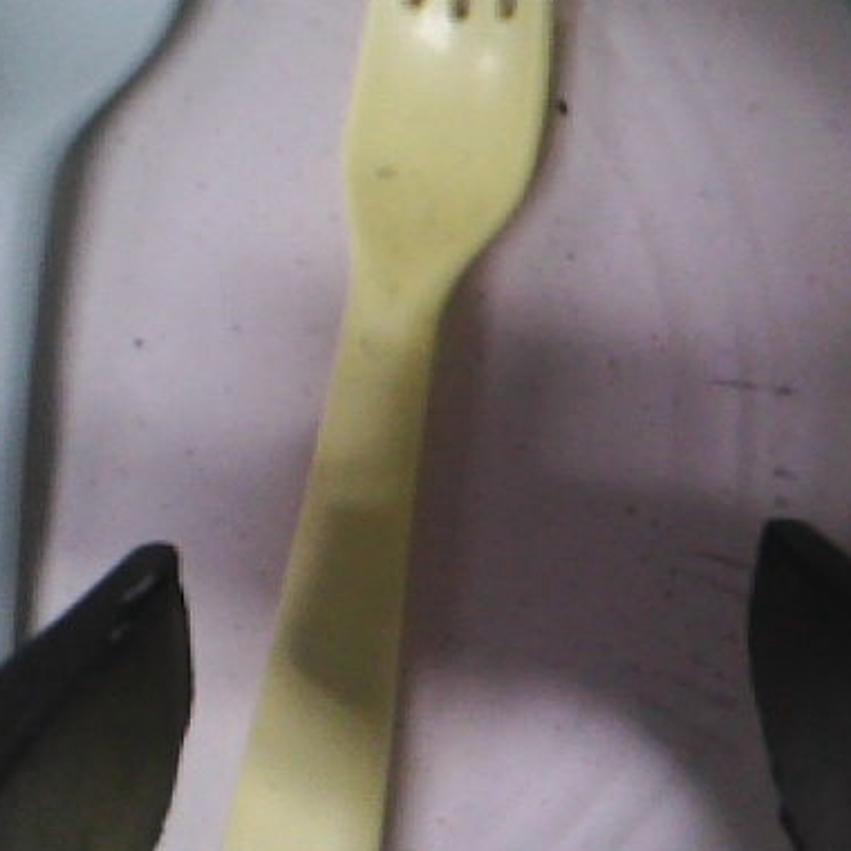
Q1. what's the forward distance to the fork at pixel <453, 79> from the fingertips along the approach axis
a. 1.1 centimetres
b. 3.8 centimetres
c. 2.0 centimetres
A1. b

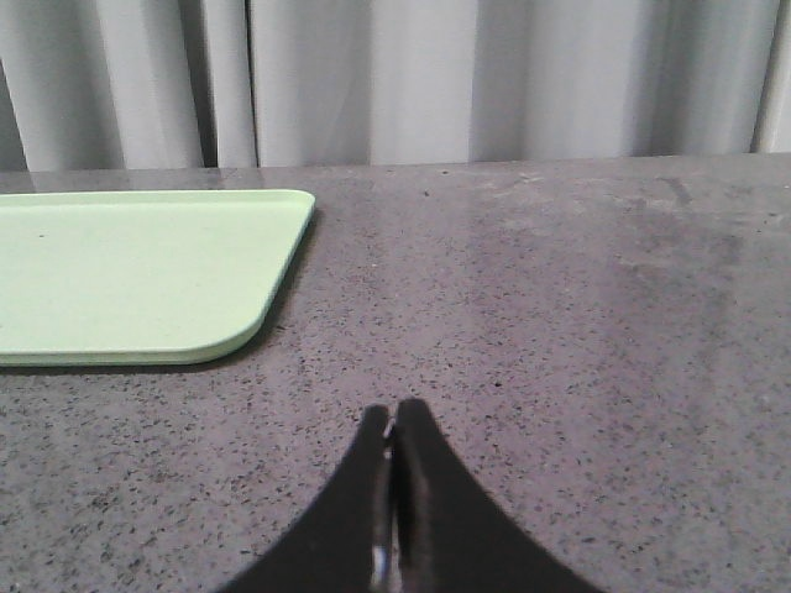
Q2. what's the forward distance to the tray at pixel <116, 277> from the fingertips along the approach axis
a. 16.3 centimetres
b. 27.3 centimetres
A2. b

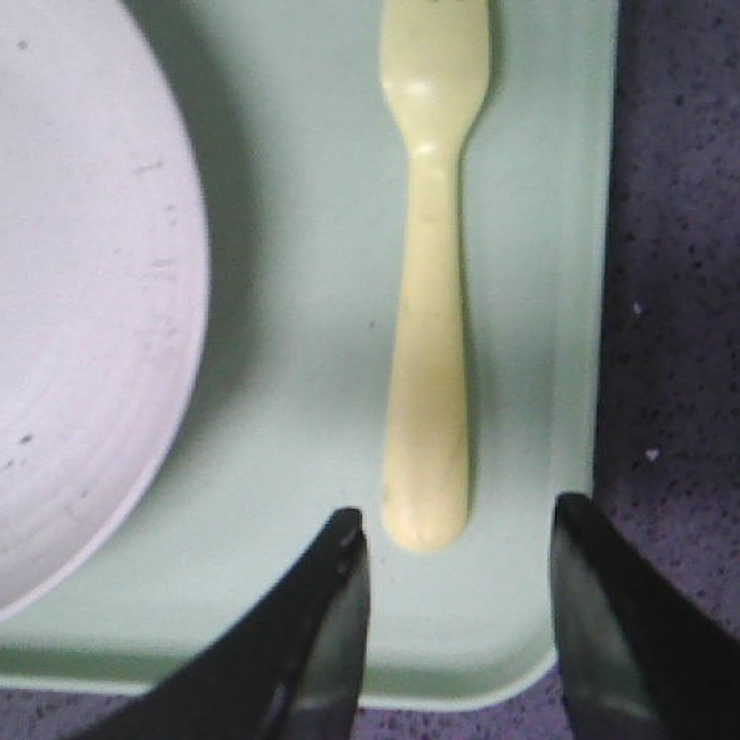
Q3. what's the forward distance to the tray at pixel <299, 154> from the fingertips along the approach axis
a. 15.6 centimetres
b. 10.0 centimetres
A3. b

